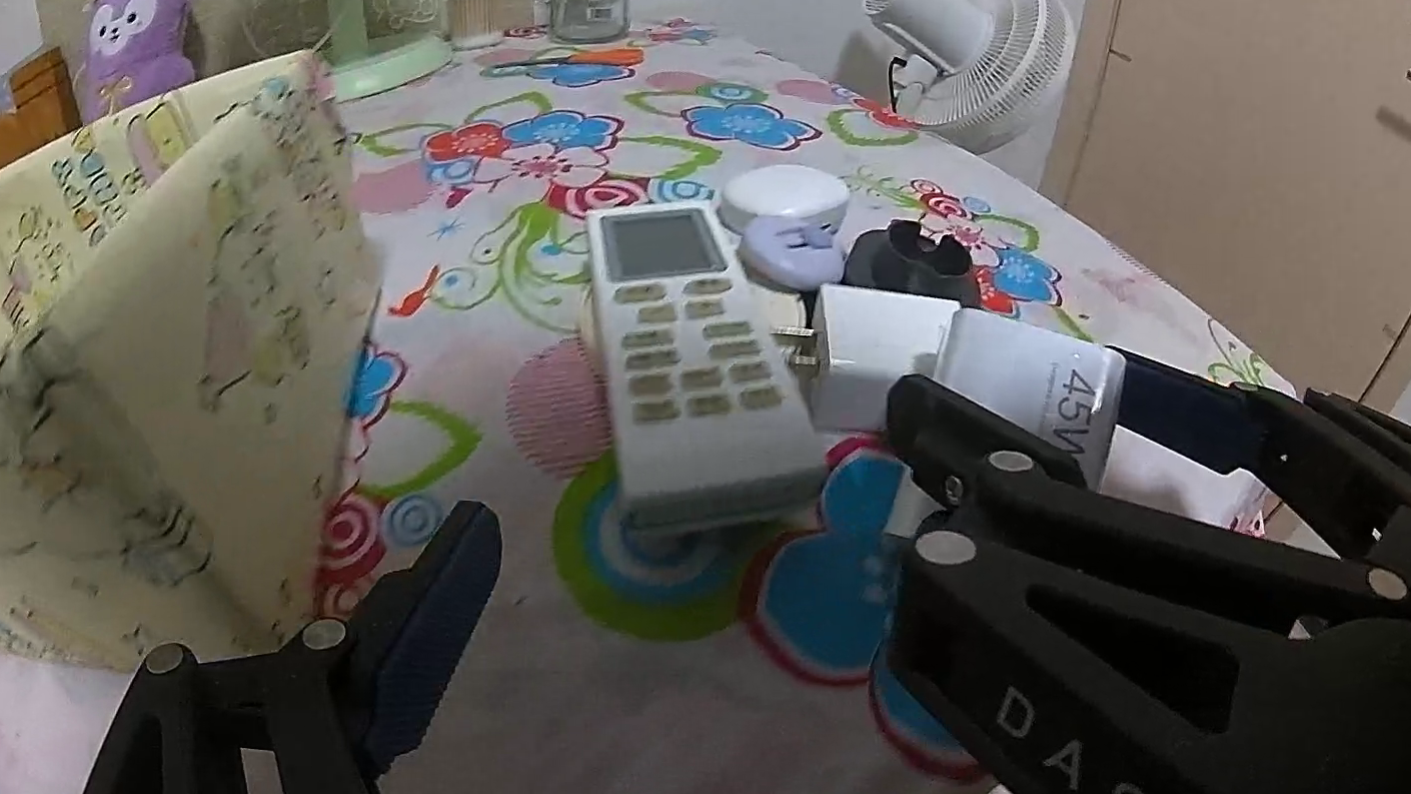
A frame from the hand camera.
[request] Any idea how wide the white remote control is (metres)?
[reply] 0.043 m
